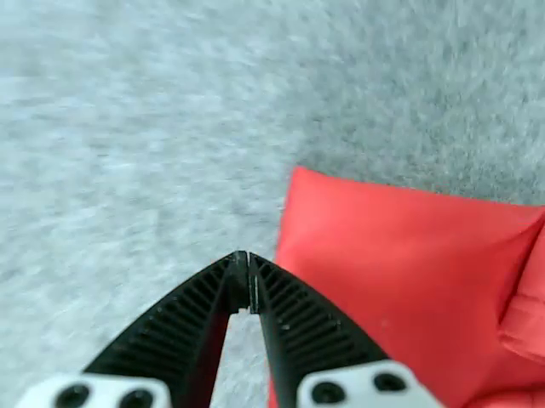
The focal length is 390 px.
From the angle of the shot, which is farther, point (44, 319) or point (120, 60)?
point (44, 319)

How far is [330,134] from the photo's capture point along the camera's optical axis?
0.585ft

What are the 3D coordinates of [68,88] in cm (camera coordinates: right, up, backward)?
(-8.7, 5.0, -17.5)

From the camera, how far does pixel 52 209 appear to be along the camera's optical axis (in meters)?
0.19

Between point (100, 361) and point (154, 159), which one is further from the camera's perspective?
point (154, 159)

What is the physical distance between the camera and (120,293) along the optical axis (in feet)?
0.67

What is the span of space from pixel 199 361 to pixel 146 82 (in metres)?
0.13

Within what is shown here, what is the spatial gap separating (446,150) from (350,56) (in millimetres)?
61

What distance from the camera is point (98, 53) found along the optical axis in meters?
0.17

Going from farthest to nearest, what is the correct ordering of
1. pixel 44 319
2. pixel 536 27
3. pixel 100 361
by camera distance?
pixel 44 319
pixel 536 27
pixel 100 361

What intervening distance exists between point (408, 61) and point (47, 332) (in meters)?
0.23

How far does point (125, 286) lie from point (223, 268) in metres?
0.10

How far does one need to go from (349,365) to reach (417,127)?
127mm

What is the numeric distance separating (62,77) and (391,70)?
0.476 feet

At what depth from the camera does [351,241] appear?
16.4 cm

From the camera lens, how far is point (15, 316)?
0.682ft

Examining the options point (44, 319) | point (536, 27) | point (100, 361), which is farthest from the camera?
point (44, 319)

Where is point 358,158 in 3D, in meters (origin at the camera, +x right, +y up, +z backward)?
(0.044, 0.020, -0.181)

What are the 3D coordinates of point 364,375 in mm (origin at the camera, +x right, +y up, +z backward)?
(20, -34, -76)

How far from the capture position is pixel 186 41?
0.552ft

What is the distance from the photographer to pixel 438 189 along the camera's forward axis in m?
0.18

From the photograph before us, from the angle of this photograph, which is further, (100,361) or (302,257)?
(302,257)

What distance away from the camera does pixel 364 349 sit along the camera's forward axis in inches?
3.42
